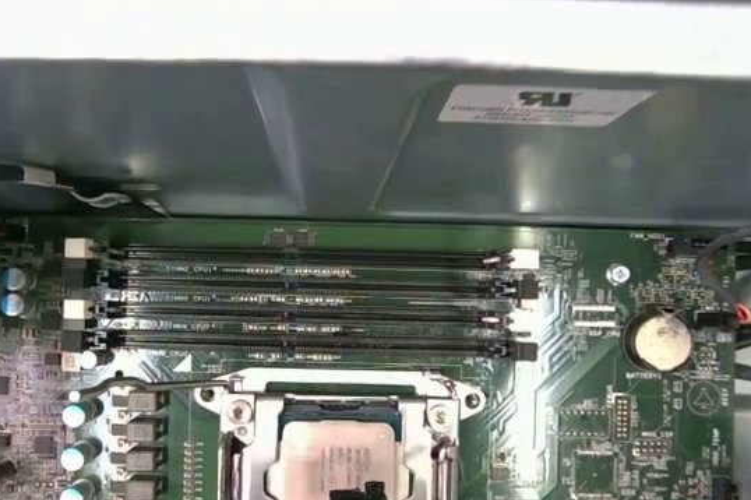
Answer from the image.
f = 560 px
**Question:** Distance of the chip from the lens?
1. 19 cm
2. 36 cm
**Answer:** 1.

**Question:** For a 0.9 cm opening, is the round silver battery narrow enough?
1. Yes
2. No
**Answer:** 2.

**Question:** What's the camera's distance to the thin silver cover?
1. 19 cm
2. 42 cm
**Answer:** 1.

